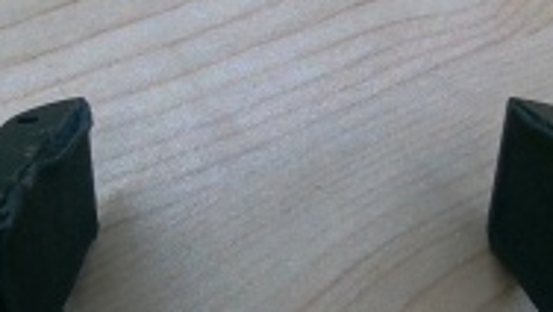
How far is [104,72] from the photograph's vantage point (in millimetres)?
117

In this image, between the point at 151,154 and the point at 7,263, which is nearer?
the point at 7,263

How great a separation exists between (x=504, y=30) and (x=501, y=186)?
44 mm

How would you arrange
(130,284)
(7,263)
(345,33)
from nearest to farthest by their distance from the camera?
(7,263)
(130,284)
(345,33)

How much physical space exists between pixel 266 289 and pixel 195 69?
0.043m

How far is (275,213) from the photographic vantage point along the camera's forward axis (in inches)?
4.23

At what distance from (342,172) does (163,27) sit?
0.146 feet

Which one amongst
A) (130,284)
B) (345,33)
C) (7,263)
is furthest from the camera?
(345,33)

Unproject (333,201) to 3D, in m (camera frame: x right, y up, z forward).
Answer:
(0.010, -0.008, 0.109)

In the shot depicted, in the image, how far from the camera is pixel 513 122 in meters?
0.092

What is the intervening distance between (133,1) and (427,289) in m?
0.077

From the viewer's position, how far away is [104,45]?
12.0cm

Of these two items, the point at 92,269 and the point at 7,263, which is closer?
the point at 7,263

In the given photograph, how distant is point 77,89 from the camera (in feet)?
0.379

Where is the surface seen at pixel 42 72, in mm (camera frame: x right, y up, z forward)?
(-44, 16, 117)

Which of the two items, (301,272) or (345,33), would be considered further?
(345,33)

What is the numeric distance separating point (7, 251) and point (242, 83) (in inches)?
2.42

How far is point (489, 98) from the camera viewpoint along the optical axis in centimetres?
12.0

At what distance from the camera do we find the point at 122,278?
0.332 feet

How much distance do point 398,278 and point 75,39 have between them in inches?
2.89

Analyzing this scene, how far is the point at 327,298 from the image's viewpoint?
102 millimetres

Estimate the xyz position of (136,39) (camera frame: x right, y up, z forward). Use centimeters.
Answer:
(-2.7, 2.2, 12.1)

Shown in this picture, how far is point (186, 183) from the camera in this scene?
0.357 feet
